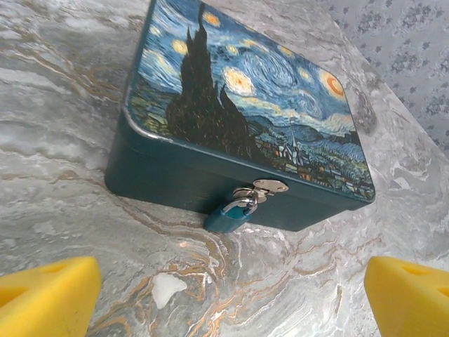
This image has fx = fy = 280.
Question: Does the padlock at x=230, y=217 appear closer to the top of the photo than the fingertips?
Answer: yes

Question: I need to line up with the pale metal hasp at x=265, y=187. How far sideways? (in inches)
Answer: 0.8 to the right

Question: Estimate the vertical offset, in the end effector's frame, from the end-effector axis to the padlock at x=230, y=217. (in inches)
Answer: 1.4 down

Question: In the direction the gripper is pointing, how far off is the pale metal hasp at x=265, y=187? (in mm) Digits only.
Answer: 71

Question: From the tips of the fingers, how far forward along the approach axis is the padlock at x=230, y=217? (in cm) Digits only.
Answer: 8.2

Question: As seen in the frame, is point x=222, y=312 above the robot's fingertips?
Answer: no

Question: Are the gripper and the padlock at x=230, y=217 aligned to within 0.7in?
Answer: no

